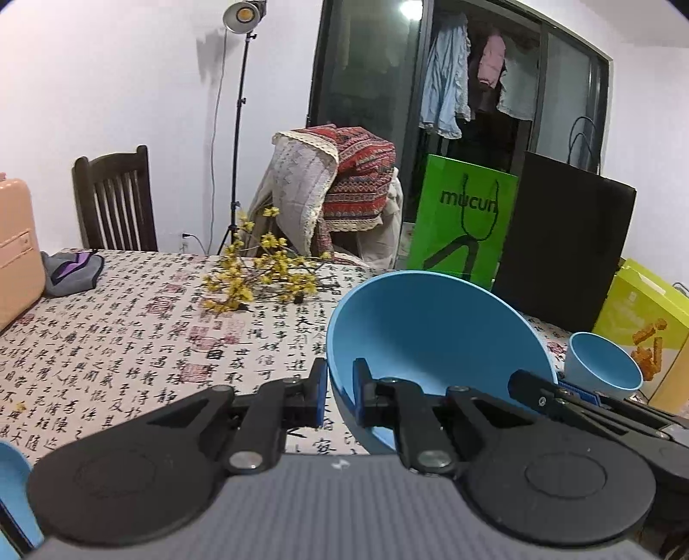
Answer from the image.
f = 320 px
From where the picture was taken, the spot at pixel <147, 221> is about 1.076 metres away.
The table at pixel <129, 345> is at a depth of 0.392 metres.
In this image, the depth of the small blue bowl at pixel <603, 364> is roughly 0.416 metres.
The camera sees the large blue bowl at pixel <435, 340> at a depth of 0.251 metres.
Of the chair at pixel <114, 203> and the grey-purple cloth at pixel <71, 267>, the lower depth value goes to the grey-purple cloth.
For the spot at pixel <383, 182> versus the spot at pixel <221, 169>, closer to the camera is the spot at pixel <383, 182>.
